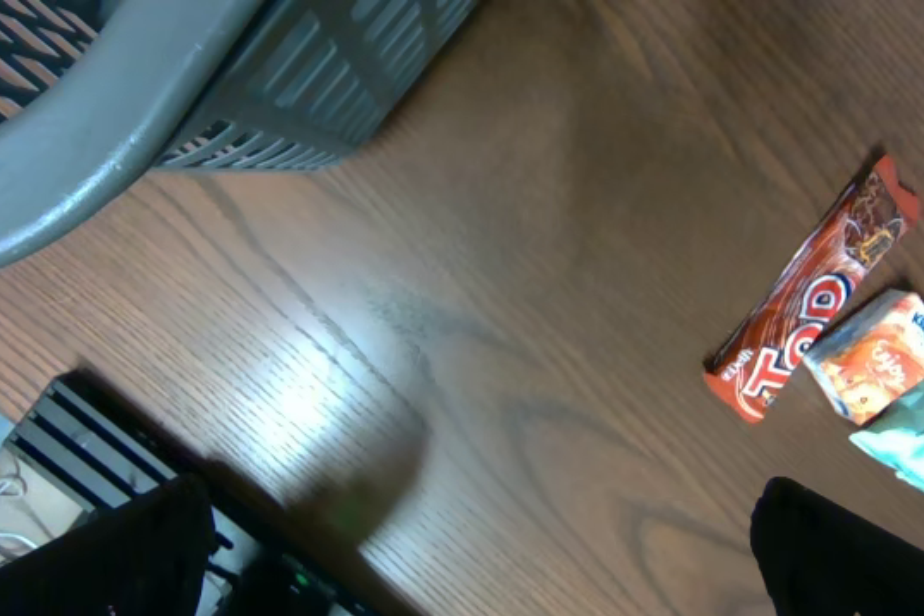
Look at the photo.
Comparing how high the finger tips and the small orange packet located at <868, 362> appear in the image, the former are lower.
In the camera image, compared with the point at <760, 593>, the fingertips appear higher.
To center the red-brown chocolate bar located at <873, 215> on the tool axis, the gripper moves 23.8 centimeters right and 2.4 centimeters down.
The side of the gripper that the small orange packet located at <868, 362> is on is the right.
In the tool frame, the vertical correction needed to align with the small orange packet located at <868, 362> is 10.3 centimeters down.
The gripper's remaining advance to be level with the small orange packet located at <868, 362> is 21.7 centimeters.
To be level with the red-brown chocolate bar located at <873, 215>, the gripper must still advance 25.7 centimeters.
